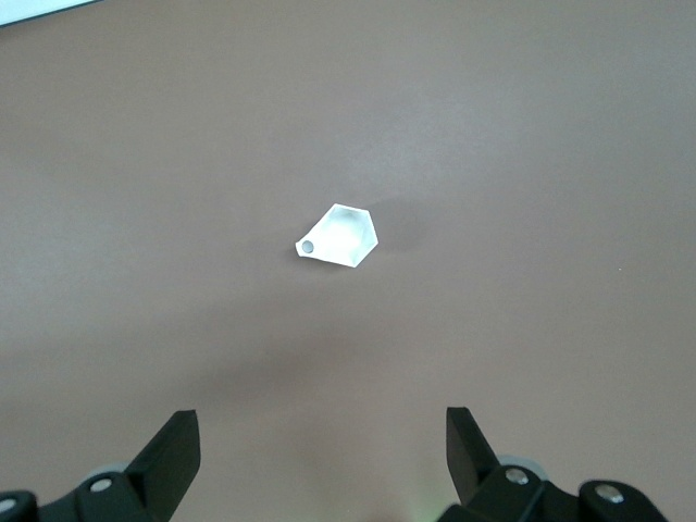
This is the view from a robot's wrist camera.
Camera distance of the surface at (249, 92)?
0.621 m
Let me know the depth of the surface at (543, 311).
0.657 m
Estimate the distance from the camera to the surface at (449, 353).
0.670 m
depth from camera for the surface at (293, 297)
0.663 m
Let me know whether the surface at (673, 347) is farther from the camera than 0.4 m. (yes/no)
yes
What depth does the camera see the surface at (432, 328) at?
0.665 m
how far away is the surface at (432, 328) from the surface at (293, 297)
0.225 m
